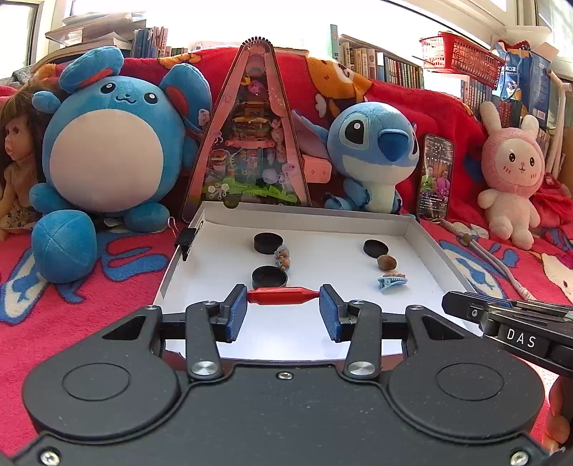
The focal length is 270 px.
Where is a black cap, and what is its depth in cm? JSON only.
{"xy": [267, 243], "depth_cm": 30.4}
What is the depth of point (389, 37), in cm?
47.8
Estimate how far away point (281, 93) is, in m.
0.280
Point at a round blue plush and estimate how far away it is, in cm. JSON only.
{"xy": [64, 243], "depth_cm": 18.9}
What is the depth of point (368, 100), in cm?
42.1
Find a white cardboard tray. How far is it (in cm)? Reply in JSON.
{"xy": [325, 241], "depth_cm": 34.0}
